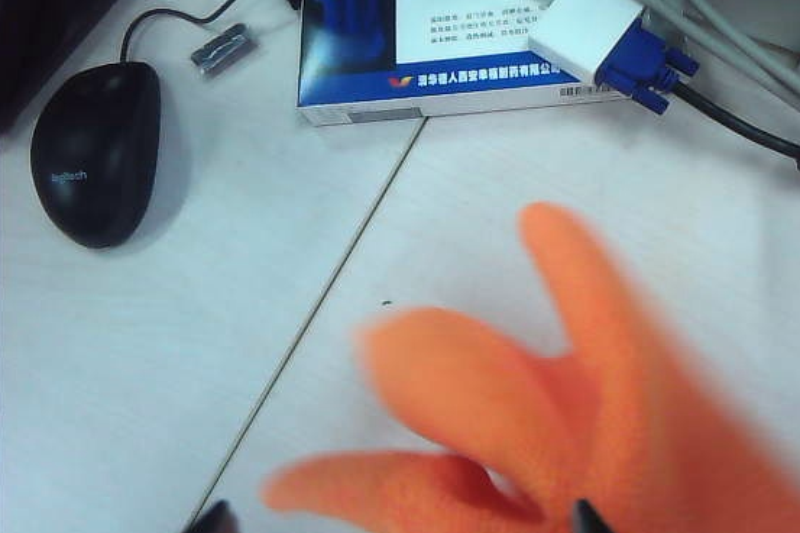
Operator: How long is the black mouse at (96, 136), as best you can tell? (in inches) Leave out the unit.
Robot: 4.1
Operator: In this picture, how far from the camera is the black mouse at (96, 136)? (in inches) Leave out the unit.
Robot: 13.7
